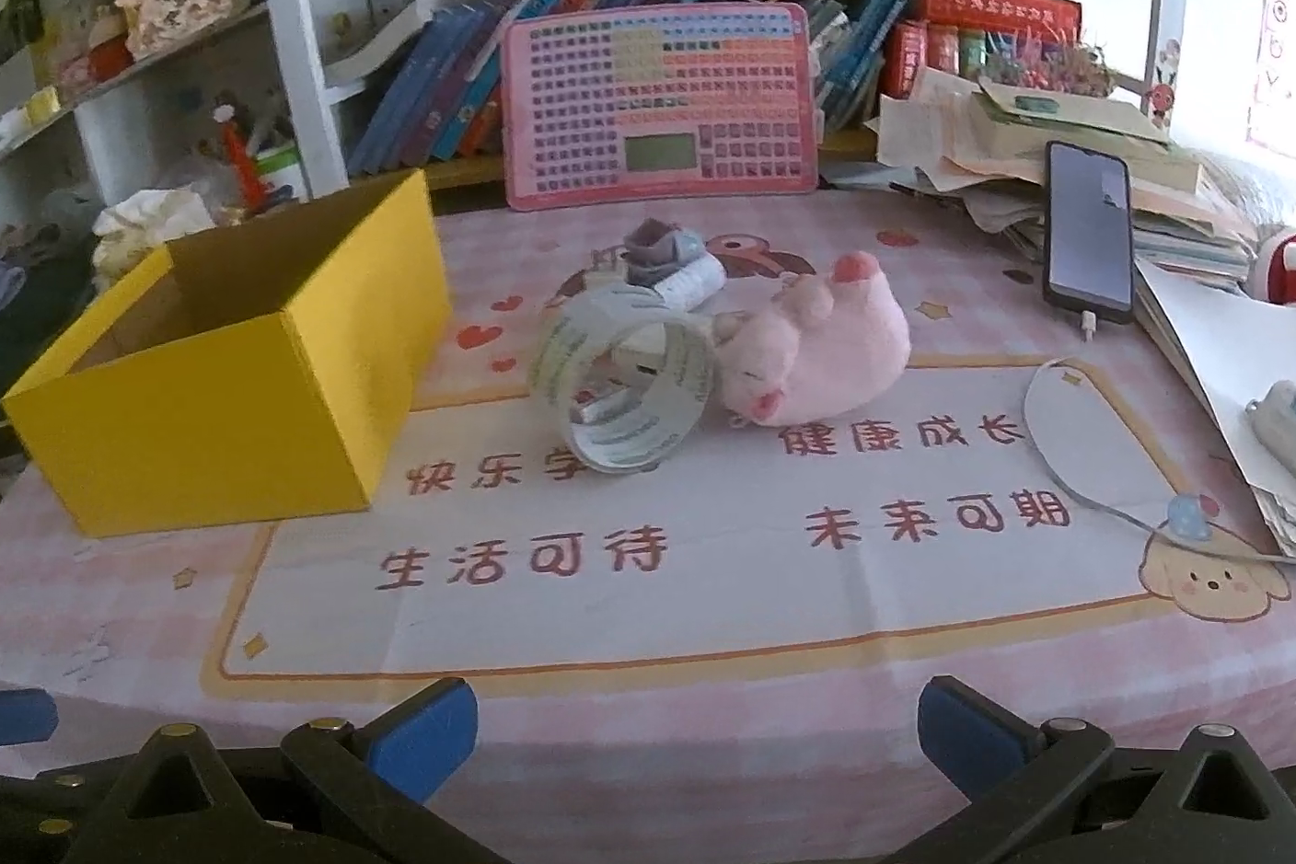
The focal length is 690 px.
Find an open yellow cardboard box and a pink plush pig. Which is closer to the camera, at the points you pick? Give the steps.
Open yellow cardboard box: at (230, 386), depth ≈ 26.3 cm
Pink plush pig: at (819, 350), depth ≈ 32.0 cm
Depths: 26.3 < 32.0
Closer: open yellow cardboard box
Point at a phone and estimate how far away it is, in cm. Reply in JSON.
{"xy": [1091, 230], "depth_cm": 43.0}
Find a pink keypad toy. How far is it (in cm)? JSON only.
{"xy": [663, 106], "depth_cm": 59.8}
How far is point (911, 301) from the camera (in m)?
0.462
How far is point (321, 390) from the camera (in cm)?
27.6
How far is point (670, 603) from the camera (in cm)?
28.0
